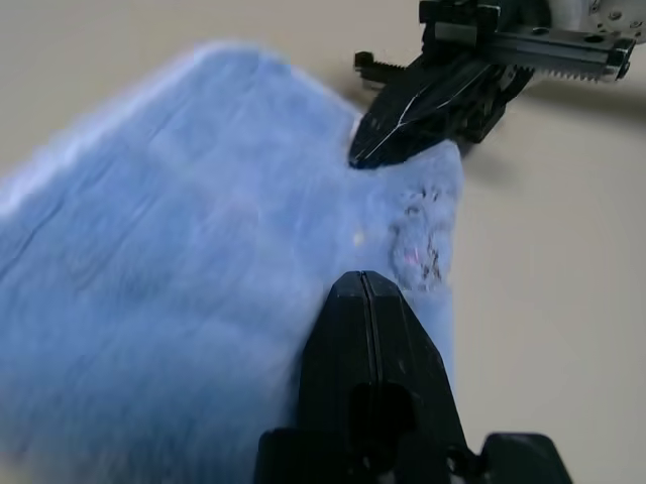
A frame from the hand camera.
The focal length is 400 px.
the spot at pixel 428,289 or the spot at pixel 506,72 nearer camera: spot at pixel 428,289
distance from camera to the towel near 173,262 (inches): 4.5
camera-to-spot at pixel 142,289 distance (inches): 4.3
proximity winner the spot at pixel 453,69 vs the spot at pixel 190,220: spot at pixel 190,220
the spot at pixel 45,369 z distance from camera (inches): 3.7
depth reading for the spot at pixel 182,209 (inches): 5.0
